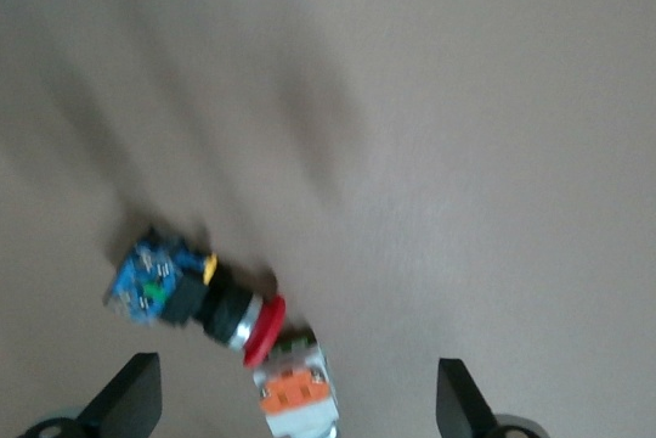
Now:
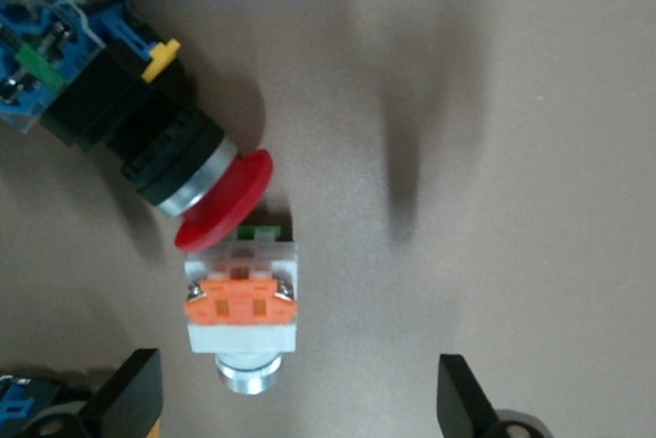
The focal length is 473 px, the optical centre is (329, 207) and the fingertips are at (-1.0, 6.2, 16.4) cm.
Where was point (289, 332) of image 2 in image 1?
[330, 403]
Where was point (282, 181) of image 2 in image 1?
[297, 307]
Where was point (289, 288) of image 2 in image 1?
[321, 375]
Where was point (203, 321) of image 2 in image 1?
[274, 412]
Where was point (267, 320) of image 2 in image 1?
[313, 399]
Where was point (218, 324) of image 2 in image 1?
[283, 411]
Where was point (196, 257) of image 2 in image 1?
[259, 371]
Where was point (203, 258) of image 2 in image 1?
[263, 370]
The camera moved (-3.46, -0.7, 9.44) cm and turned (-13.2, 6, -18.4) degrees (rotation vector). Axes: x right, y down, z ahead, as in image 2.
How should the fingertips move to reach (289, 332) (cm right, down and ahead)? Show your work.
In image 1: (330, 403)
Lens distortion: small
Without the rotation = (330, 403) rotated by (13.2, -6, 18.4) degrees = (240, 271)
Parallax in y = 271 - 332 = -61 px
Pixels from centre = 271 - 207 = 64 px
Depth = (focal length * move down - pixels from centre * move ahead) / parallax = (473 * (-0.7) - 64 * 9.44) / (-61) = (-331.1 - 604.16) / (-61) = -935.26 / (-61) = 15.3 cm
Right of the camera = (x - centre x) * depth / focal length = (289 - 329) * 15.3 / 473 = -1.3 cm
Down from the camera = (y - centre y) * depth / focal length = (332 - 207) * 15.3 / 473 = 4.0 cm
Offset = (right, down, depth) - fingertips = (-1.3, 4.0, 15.3) - (-1.0, 6.2, 16.4) = (-0.3, -2.2, -1.1) cm
Is that point where the fingertips would close? no
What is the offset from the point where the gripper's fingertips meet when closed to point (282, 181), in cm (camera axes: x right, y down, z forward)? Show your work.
In image 1: (297, 307)
Lens distortion: small
Without the rotation = (297, 307) rotated by (13.2, -6, 18.4) degrees = (236, 176)
Parallax in x = 236 - 282 = -46 px
Pixels from centre = 236 - 329 = -93 px
Depth = (focal length * move right - pixels from centre * move ahead) / parallax = (473 * (-3.46) - (-93) * 9.44) / (-46) = (-1636.58 - (-877.92)) / (-46) = -758.66 / (-46) = 16.5 cm
Right of the camera = (x - centre x) * depth / focal length = (282 - 329) * 16.5 / 473 = -1.6 cm
Down from the camera = (y - centre y) * depth / focal length = (181 - 207) * 16.5 / 473 = -0.9 cm
Offset = (right, down, depth) - fingertips = (-1.6, -0.9, 16.5) - (-1.0, 6.2, 16.4) = (-0.6, -7.1, 0.1) cm
Is that point where the fingertips would close? no
